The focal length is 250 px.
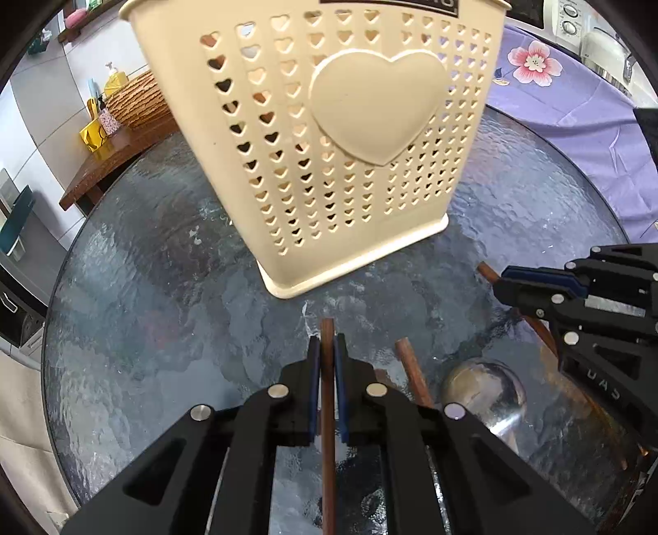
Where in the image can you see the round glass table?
(144, 288)

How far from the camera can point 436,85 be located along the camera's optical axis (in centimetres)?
6.9

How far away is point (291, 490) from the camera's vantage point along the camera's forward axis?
0.094 metres

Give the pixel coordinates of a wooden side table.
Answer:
(115,152)

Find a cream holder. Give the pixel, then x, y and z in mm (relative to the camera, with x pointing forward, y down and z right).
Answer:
[329, 124], at (71, -50, 0)

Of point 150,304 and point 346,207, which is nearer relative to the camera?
point 346,207

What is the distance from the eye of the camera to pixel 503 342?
4.79 inches

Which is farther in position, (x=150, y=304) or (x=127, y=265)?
(x=127, y=265)

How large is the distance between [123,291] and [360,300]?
0.660 feet

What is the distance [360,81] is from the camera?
0.061m

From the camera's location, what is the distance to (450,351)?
124 mm

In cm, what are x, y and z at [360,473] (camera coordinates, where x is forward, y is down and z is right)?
(9.7, 9.6, 1.6)

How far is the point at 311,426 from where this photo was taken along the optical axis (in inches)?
2.79

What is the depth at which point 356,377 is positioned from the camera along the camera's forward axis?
0.302 ft

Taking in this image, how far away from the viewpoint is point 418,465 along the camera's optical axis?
1.91 inches

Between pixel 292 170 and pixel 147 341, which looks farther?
pixel 147 341

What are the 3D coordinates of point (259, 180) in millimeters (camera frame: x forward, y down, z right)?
(81, -34, -24)

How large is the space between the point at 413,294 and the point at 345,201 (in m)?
0.071

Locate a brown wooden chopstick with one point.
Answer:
[328,473]

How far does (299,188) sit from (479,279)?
0.128 meters

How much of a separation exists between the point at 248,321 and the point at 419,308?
0.333ft
